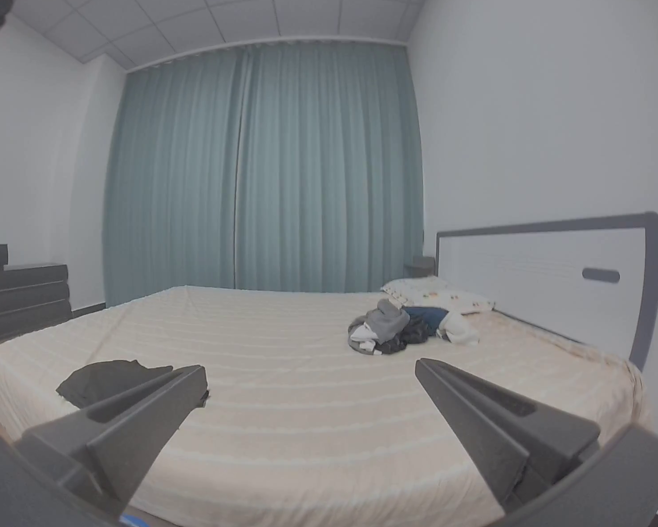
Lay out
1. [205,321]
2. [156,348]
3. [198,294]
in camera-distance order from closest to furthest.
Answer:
1. [156,348]
2. [205,321]
3. [198,294]

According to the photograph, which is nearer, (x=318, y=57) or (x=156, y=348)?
(x=156, y=348)

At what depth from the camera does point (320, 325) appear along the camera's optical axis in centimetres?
98.7

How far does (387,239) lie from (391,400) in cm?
164.4

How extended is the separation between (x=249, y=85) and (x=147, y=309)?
84.92 inches

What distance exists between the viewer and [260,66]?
177.5 cm

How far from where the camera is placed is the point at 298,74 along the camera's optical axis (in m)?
1.813

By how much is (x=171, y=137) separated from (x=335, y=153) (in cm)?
165.0

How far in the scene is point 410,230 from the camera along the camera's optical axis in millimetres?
2009

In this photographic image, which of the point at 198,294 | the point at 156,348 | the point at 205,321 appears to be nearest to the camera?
the point at 156,348

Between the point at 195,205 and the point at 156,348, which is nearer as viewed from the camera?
the point at 156,348

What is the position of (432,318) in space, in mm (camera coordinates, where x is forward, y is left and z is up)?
(846, -396, -210)

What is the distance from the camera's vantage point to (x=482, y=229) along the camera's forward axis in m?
1.177

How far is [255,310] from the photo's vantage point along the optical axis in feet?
3.755

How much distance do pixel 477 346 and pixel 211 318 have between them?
1.093 metres

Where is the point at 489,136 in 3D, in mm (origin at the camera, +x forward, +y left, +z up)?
(1033, -902, 675)

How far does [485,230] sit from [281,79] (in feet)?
7.113

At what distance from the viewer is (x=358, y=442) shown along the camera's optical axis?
0.362m

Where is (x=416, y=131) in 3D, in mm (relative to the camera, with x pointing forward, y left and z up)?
(1913, -846, 1213)

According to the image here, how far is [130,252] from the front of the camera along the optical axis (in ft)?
6.056

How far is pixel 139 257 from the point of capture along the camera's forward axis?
1.861 meters

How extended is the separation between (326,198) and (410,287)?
1.034 m
